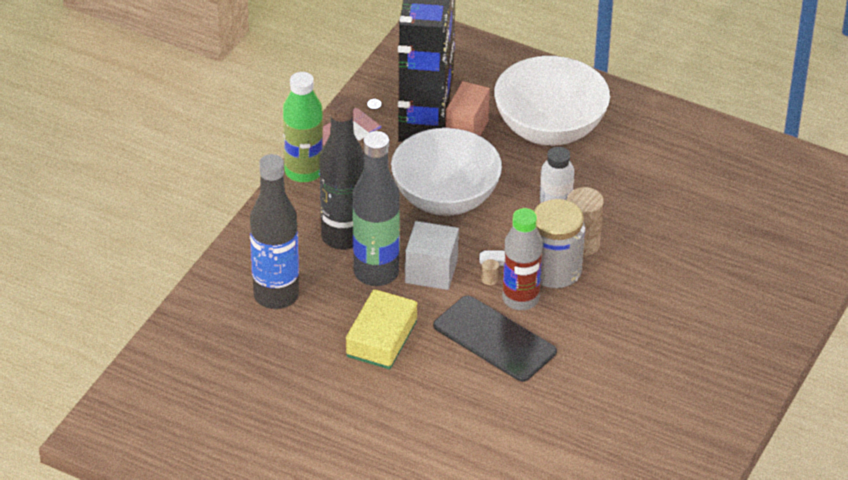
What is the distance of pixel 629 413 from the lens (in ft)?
11.01

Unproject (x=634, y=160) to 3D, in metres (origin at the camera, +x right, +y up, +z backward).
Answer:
(0.290, 0.109, -3.694)

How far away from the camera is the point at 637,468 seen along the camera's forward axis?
3.29 meters

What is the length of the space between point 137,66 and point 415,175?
1.64m

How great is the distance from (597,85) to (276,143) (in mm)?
1385

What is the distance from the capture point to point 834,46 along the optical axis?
17.193ft

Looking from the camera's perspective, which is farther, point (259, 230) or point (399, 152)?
point (399, 152)

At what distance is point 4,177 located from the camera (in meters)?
4.94

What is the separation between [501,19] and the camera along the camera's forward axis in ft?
17.35

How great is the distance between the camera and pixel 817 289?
11.543 feet

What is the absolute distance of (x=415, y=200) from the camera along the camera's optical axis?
3.56m

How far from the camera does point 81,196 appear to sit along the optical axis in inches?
193.25

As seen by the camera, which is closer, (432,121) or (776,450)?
(432,121)

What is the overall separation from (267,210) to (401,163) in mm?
314

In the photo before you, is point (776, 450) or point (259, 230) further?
point (776, 450)

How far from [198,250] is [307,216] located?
1.23m

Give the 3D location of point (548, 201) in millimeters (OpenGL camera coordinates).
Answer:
(162, 50, -3483)
